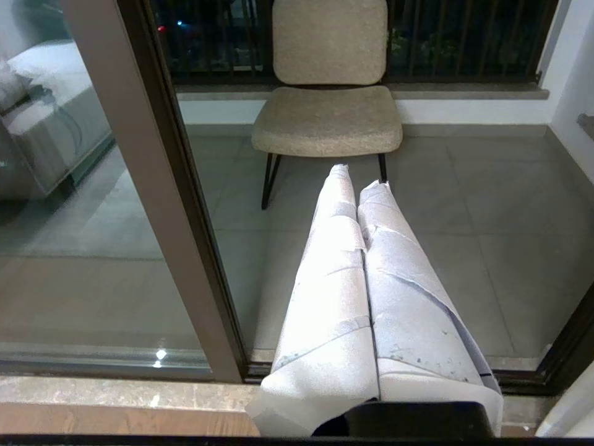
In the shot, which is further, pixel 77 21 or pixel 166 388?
pixel 166 388

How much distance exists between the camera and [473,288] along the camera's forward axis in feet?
4.930

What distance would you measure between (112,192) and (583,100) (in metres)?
2.129

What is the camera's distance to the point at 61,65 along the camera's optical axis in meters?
0.665

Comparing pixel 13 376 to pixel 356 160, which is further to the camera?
pixel 356 160

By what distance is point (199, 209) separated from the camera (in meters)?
0.865

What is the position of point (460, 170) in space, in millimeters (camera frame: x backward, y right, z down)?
(-2011, 831, -267)

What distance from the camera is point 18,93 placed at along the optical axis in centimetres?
72.6

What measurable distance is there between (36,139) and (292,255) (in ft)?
3.540

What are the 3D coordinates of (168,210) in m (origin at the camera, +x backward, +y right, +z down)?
(-0.813, -0.252, -0.022)

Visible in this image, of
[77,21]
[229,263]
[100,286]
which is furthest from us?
[229,263]

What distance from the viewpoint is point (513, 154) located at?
2.052 m

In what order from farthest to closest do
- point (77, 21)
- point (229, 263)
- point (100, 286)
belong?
point (229, 263) → point (100, 286) → point (77, 21)

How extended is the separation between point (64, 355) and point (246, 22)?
5.917 feet

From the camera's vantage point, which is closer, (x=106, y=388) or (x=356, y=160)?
(x=106, y=388)

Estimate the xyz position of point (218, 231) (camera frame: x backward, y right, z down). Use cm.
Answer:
(-186.4, -35.4, 4.1)

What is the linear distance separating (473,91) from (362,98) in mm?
687

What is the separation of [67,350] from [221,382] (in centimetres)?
52.0

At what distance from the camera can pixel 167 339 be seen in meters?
1.240

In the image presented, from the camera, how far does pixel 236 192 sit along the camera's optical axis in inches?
81.03

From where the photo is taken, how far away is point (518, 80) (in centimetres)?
215.1

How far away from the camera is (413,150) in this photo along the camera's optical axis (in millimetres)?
2161

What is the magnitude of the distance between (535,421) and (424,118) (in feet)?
5.493
